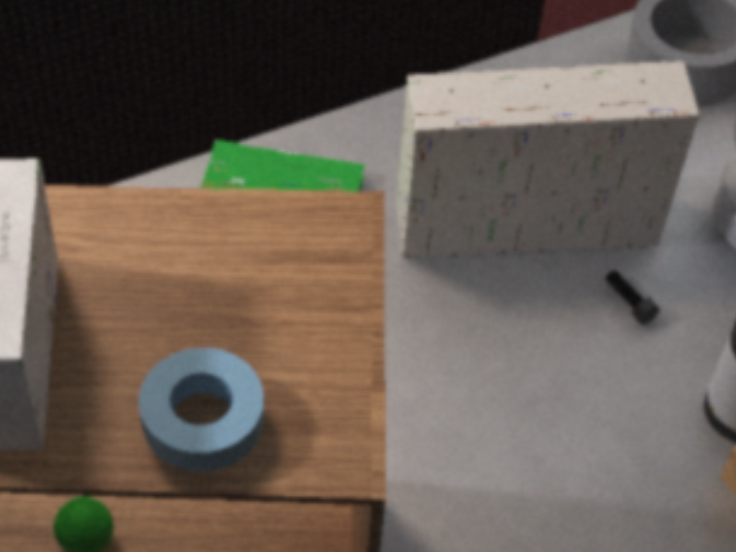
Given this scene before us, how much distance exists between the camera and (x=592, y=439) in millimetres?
1190

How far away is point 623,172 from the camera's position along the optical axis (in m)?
1.23

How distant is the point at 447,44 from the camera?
1.89 meters

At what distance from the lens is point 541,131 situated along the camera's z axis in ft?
3.88

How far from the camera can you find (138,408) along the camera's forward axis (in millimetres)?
811

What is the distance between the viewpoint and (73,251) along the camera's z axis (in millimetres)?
872

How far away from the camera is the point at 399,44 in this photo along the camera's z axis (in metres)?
1.85

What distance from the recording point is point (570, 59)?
4.685 feet
